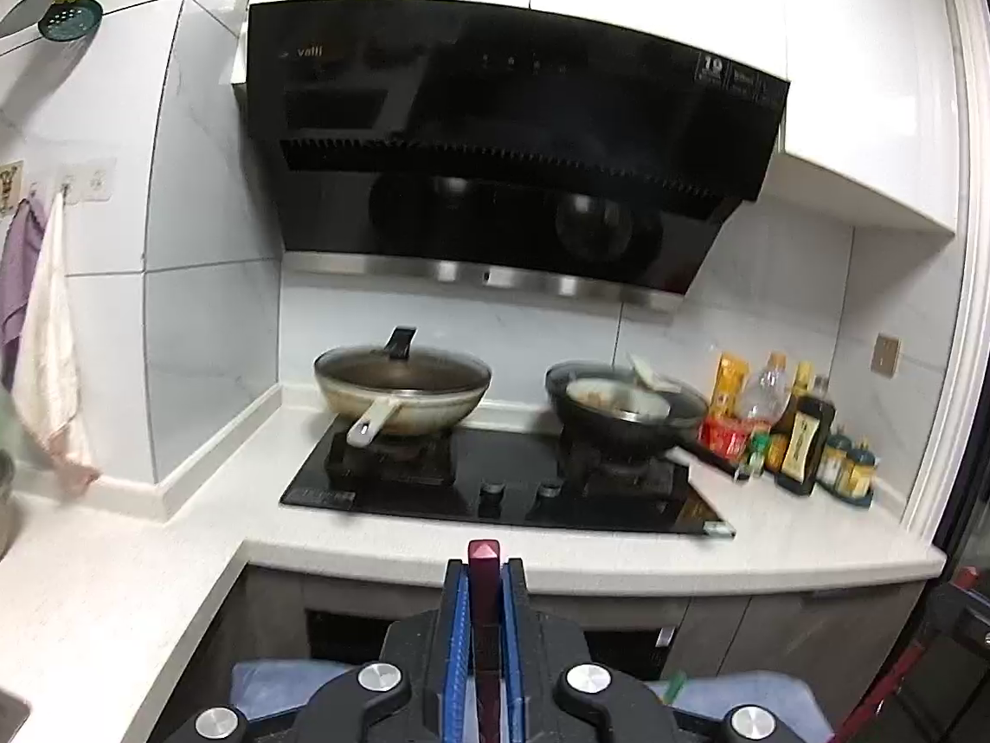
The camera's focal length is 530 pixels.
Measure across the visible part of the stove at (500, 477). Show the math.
Actual span ≈ 73.1 cm
Endpoints: (302, 465), (695, 489)
Apparent span = √((695 - 302)² + (489 - 465)²) = 394 px
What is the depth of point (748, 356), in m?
1.246
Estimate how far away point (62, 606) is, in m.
0.459
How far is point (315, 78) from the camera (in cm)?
67.7
